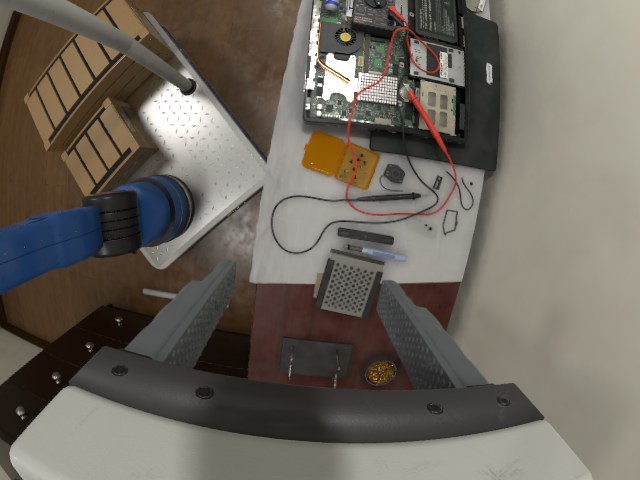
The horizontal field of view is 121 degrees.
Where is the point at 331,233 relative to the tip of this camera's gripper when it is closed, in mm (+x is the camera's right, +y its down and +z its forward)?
(27, -43, 281)

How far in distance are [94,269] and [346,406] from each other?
161.0 cm

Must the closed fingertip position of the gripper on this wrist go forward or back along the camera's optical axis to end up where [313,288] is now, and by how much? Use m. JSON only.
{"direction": "forward", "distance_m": 0.300}

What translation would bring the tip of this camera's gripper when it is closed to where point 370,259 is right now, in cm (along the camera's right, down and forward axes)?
(9.2, 0.0, 28.9)

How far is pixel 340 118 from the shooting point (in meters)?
0.42

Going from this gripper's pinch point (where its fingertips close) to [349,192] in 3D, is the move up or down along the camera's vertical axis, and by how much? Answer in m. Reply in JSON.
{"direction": "up", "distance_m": 0.108}

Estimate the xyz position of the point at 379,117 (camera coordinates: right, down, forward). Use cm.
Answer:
(9.1, -18.8, 43.3)

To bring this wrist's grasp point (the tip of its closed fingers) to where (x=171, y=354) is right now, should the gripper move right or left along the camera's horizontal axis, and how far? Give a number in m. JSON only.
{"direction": "left", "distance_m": 0.044}

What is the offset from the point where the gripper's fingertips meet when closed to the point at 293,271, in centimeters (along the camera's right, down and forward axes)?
(-3.6, 2.0, 29.2)

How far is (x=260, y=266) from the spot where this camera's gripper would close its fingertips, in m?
0.30

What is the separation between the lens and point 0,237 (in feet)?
0.81

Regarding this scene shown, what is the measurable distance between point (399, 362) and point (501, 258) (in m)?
0.28

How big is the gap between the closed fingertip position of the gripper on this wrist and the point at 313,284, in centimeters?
30.1

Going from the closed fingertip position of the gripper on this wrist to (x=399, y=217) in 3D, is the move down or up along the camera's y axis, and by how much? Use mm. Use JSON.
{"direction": "up", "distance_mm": 69}

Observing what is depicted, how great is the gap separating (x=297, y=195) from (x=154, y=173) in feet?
2.20

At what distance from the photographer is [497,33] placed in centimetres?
40.8

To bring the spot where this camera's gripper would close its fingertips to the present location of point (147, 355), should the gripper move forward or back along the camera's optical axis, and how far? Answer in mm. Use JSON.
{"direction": "back", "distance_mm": 122}

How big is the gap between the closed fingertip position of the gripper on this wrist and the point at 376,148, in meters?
0.32

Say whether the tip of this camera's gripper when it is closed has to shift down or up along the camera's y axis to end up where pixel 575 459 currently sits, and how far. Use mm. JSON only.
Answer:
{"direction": "down", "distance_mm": 21}

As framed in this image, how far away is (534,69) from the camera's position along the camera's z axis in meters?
0.35
